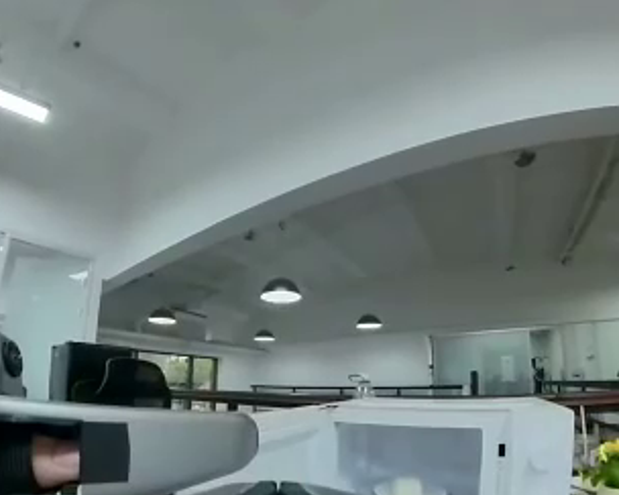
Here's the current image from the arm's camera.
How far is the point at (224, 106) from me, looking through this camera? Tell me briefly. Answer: From the viewpoint of this photo, the point at (224, 106) is 2.74 m away.
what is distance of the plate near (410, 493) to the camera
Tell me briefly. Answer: The plate near (410, 493) has a depth from the camera of 0.46 m.
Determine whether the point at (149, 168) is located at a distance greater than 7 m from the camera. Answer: No
